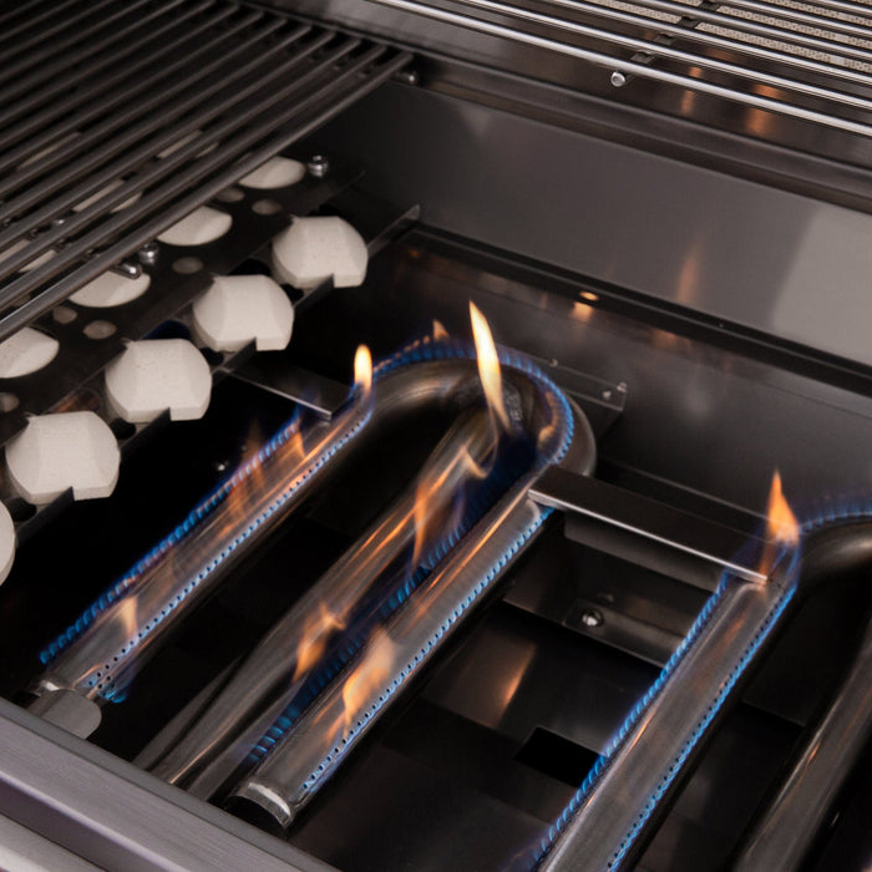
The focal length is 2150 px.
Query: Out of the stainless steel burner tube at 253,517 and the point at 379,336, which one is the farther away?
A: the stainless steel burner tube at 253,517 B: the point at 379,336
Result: B: the point at 379,336
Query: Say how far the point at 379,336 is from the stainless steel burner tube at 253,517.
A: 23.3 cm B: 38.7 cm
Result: A: 23.3 cm
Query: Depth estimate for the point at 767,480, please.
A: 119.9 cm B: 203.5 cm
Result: A: 119.9 cm
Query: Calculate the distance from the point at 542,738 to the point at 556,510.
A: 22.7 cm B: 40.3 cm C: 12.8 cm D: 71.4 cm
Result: C: 12.8 cm
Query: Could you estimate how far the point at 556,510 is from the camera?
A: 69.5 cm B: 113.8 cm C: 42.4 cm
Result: B: 113.8 cm
